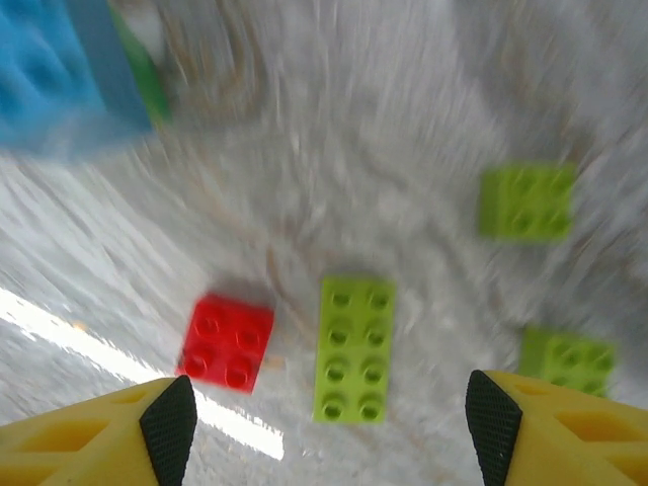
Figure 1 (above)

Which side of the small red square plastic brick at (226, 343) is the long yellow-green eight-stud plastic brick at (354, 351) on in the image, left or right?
right
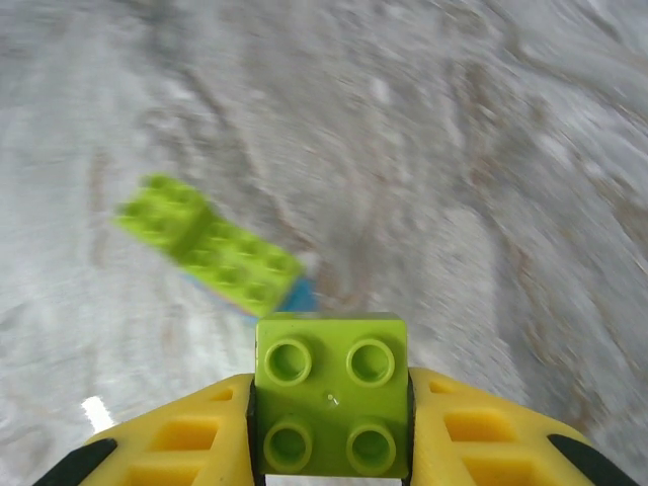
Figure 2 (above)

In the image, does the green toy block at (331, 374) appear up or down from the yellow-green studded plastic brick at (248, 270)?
down
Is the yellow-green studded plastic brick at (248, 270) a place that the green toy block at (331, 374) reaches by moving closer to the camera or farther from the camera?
farther
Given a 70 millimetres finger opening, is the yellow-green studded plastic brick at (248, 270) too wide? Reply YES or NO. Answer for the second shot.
NO
